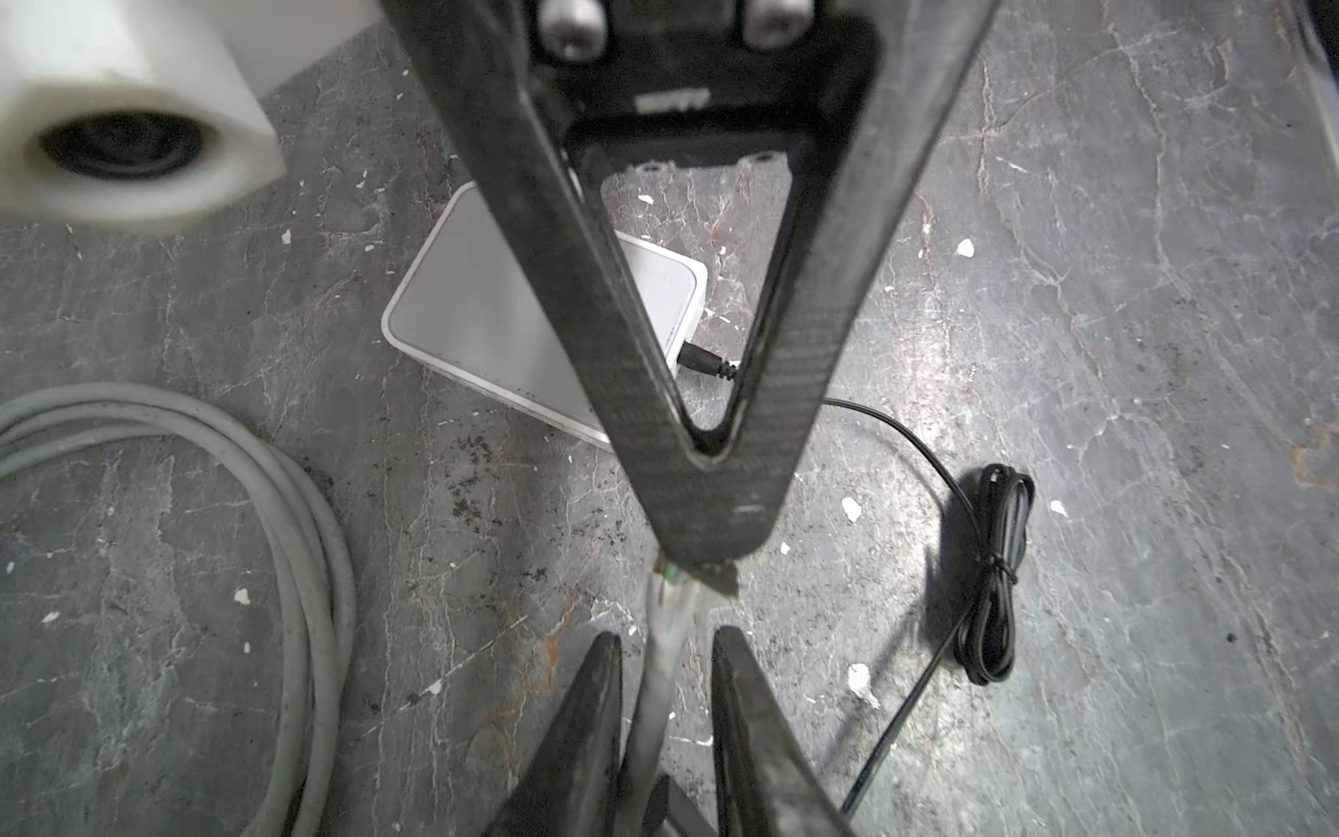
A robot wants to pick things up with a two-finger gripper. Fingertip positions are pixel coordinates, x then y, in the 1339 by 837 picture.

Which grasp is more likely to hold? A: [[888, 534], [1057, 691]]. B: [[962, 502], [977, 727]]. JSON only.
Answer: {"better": "A", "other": "finger_hits_object"}

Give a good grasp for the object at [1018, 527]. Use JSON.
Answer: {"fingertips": [[925, 550], [1047, 571]]}

